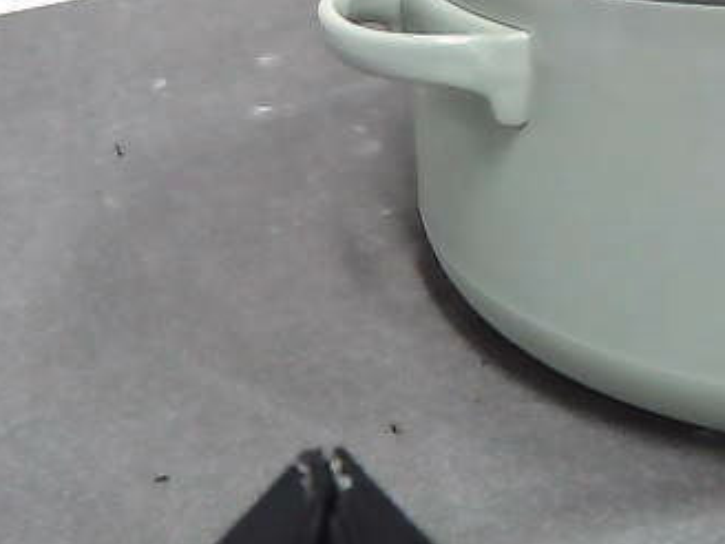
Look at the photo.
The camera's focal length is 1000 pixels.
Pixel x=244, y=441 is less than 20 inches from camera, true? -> yes
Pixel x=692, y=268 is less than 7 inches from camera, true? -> no
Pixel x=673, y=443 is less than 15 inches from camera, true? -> yes
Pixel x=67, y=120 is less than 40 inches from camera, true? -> yes
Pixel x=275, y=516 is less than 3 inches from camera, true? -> no
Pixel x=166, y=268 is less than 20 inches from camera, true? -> yes
